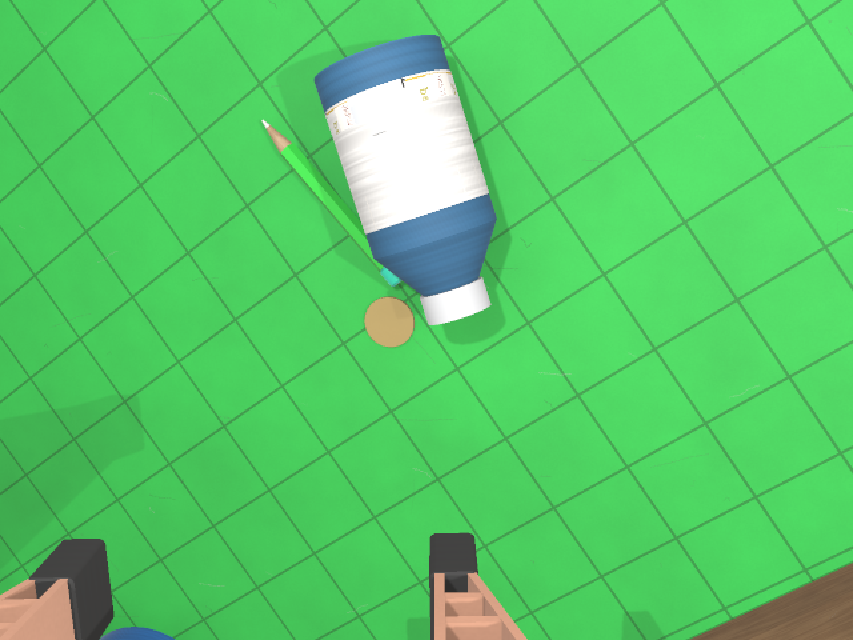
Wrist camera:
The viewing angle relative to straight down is 17°.
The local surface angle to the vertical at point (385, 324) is 90°.
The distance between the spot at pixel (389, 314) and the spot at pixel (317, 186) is 3 inches.
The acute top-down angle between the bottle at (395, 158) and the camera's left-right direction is 71°.
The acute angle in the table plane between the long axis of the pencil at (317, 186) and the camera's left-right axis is 48°.
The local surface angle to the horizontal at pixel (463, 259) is 50°.
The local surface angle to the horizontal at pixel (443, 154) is 43°.
